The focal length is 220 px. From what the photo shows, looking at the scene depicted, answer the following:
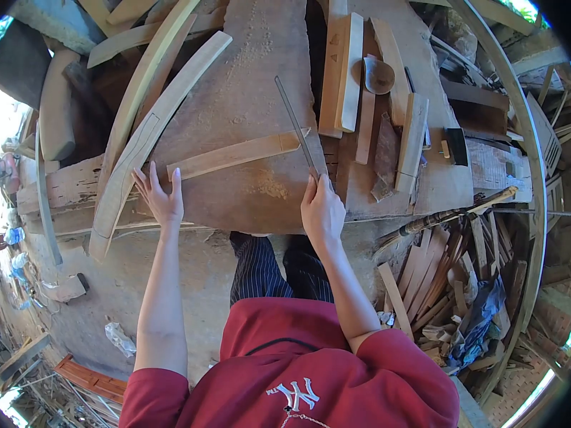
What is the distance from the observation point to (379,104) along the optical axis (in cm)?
41.2

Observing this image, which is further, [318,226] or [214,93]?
[214,93]

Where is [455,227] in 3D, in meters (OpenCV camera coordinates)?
(1.437, 0.101, 1.437)

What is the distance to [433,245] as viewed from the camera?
1.385m

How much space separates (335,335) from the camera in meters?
0.403

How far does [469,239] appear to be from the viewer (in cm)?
139.5

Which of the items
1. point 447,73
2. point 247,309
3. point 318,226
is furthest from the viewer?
point 447,73

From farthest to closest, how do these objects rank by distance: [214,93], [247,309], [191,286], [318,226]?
[191,286] → [247,309] → [214,93] → [318,226]

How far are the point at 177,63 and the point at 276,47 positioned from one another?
278mm

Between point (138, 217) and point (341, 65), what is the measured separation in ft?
2.360

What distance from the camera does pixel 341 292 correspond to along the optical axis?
37.3cm

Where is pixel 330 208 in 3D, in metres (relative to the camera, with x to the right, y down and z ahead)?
(0.077, -0.010, 0.369)

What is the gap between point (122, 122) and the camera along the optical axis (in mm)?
393

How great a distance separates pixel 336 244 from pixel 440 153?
37.1 cm

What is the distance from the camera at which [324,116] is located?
16.44 inches

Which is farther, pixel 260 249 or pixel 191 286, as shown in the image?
pixel 191 286

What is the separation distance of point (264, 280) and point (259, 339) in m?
0.181

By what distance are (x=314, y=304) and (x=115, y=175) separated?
0.572 metres

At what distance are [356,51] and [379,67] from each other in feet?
0.210

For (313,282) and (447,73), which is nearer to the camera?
(313,282)

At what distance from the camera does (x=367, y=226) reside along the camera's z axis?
134.4 cm

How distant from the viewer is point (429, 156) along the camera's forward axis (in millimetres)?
436

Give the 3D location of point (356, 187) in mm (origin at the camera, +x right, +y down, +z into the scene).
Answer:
(151, -55, 448)
